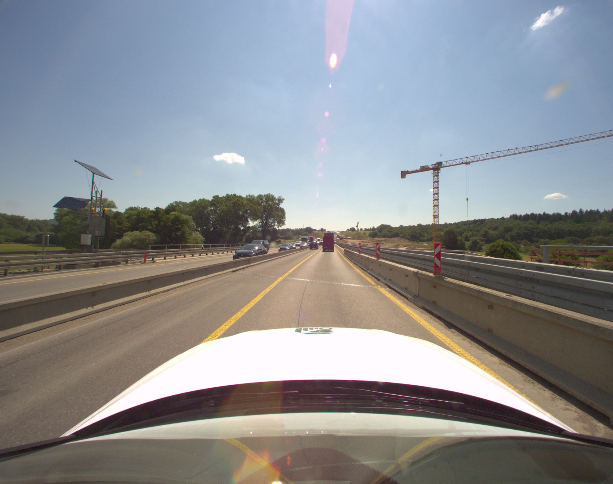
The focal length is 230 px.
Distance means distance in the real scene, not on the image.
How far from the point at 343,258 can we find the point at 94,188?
1942cm

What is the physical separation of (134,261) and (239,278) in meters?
12.6

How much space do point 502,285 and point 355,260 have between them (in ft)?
41.0

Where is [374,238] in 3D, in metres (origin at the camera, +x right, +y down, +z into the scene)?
(2.77, -0.09, 10.04)

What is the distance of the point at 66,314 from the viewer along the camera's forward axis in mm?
4354

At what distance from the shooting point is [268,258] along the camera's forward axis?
19.0 meters

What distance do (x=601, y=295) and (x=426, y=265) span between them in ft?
15.1

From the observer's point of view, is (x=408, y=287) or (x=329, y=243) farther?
(x=329, y=243)

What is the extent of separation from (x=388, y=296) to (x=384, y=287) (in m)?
1.46

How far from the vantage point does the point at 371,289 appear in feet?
24.2

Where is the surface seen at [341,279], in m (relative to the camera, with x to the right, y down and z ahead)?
(1.24, 1.57, 9.34)

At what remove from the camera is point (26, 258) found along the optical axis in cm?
1039

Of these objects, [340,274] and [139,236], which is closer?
[340,274]

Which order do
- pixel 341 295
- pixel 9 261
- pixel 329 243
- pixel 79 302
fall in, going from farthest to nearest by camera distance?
pixel 329 243 → pixel 9 261 → pixel 341 295 → pixel 79 302

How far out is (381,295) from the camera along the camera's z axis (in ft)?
21.5

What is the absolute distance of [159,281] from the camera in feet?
22.2

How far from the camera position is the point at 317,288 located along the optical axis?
7.48 meters

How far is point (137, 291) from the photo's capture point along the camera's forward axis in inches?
236

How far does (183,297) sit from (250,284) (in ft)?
7.79

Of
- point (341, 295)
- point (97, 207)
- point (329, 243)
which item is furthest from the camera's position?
point (329, 243)

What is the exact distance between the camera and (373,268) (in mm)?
10538

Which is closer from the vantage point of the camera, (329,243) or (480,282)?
(480,282)

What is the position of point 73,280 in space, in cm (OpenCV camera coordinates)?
(-954, 158, 922)
